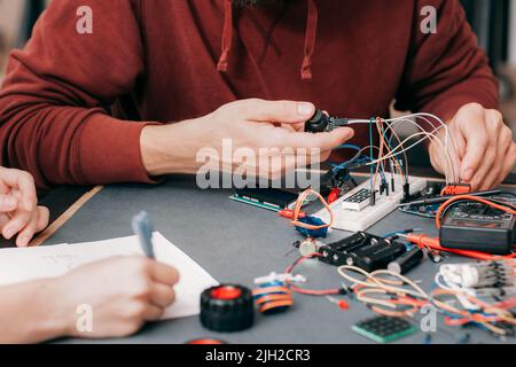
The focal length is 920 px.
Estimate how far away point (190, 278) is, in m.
1.014
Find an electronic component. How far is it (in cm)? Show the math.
Pixel: (368, 210)
Endpoints: (325, 221), (425, 181)
Apparent size = √((425 − 325)² + (221 − 181)²) = 108 px
Physical size ≈ 13.8 cm
Distance = focal length × physical size ÷ apparent size = 920 × 13.8 ÷ 108 = 117.6 cm
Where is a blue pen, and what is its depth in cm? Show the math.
Pixel: (143, 233)
Endpoints: (139, 212), (150, 258)
Apparent size = √((150 − 139)² + (258 − 212)²) = 47 px
Physical size ≈ 4.7 cm
Distance = focal length × physical size ÷ apparent size = 920 × 4.7 ÷ 47 = 92.0 cm
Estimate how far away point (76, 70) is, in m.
1.387
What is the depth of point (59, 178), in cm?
133.1
